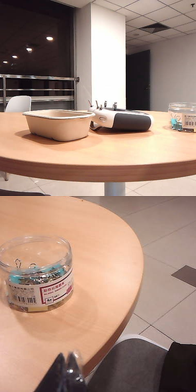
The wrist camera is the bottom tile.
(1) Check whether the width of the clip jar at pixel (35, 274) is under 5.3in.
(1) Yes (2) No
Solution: 1
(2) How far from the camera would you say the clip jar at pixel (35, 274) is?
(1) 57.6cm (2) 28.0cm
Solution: 2
